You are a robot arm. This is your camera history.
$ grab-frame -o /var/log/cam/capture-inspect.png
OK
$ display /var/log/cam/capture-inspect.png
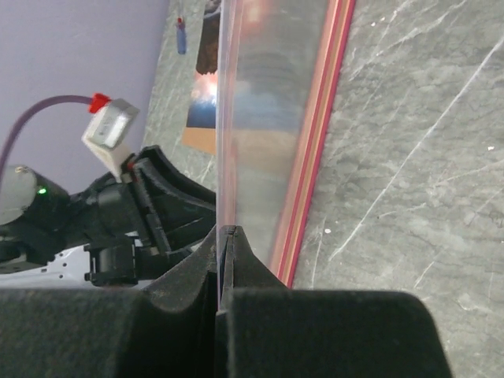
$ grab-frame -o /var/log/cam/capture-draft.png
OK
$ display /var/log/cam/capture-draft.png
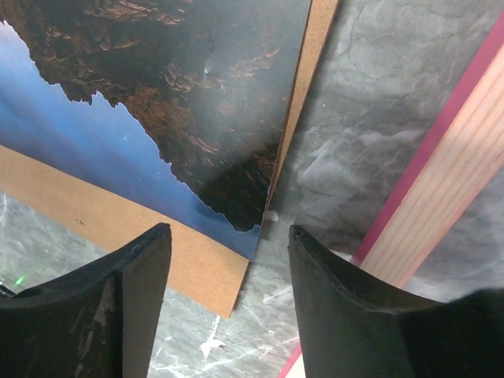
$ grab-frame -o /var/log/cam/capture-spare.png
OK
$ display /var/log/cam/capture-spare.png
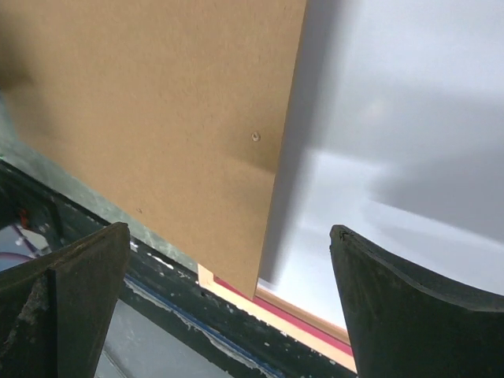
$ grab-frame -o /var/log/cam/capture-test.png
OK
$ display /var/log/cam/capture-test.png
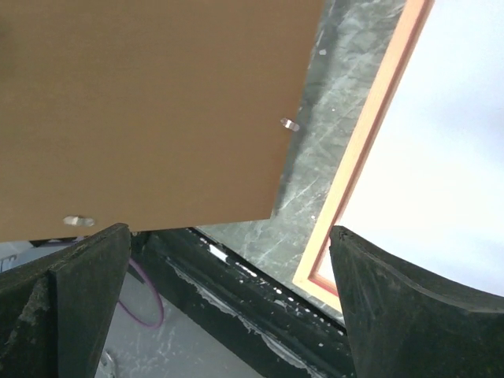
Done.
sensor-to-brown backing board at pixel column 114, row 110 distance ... 25.7 centimeters.
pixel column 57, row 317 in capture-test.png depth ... 8.9 centimeters.
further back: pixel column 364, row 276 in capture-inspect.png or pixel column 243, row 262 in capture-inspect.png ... Pixel column 364, row 276 in capture-inspect.png.
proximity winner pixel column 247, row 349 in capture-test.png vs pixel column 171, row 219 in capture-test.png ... Pixel column 171, row 219 in capture-test.png.
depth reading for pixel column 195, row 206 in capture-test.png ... 33.8 centimeters.
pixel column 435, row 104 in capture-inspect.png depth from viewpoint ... 30.9 centimeters.
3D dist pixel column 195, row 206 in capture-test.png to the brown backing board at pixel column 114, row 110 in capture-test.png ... 12.1 centimeters.
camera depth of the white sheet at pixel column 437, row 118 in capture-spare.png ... 14.0 centimeters.
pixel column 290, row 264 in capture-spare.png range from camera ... 22.7 centimeters.
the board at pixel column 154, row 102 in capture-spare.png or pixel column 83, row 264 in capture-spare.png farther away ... The board at pixel column 154, row 102 in capture-spare.png.
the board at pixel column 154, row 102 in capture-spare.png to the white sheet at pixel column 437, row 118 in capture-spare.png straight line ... 15.2 centimeters.
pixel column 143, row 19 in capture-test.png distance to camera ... 23.7 centimeters.
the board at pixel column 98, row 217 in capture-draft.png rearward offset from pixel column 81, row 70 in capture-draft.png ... 5.5 centimeters.
